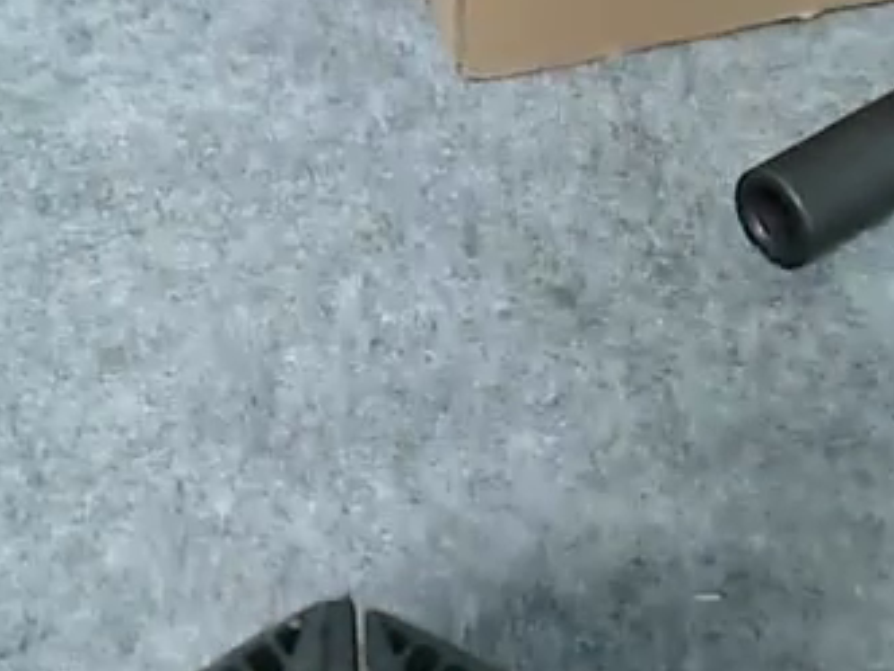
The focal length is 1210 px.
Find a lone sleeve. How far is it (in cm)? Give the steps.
Position in the image: (846, 176)
Edges: (825, 126), (879, 223)
Size in the image = √((879 - 825)² + (223 - 126)²) = 111 px
True size ≈ 1.8 cm
Distance from the camera = focal length · true size / size in the image = 1210 · 1.8 / 111 = 19.6 cm
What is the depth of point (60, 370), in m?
0.198
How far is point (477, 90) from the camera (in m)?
0.224
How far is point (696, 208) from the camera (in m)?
0.212
